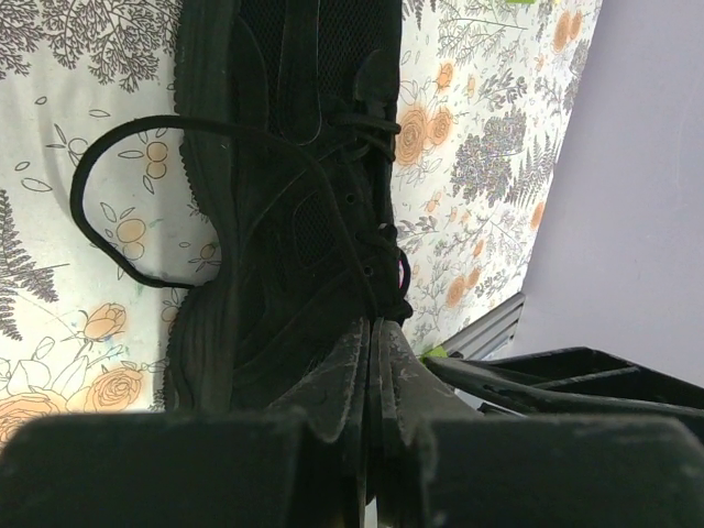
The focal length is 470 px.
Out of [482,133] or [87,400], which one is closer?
[87,400]

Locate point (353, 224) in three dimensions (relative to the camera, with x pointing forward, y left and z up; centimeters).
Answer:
(19.1, -0.1, 1.6)

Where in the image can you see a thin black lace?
[167,120]

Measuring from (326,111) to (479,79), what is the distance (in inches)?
10.46

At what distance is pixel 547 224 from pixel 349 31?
58.7 cm

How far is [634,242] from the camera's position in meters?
0.621

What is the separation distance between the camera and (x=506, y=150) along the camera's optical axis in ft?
1.623

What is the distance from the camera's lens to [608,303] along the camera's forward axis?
661 millimetres

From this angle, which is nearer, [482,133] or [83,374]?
[83,374]

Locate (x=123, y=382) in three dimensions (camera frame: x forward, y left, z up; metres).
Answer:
(0.241, 0.113, -0.059)

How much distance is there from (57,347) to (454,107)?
1.053 ft

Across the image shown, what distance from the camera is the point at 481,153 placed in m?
0.452

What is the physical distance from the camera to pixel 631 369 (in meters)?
0.168

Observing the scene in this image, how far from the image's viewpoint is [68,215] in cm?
19.5

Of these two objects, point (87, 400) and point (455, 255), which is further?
point (455, 255)

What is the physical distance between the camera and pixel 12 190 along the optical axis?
0.584 ft

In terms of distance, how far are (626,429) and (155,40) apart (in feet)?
0.714

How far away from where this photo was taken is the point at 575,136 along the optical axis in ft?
2.086
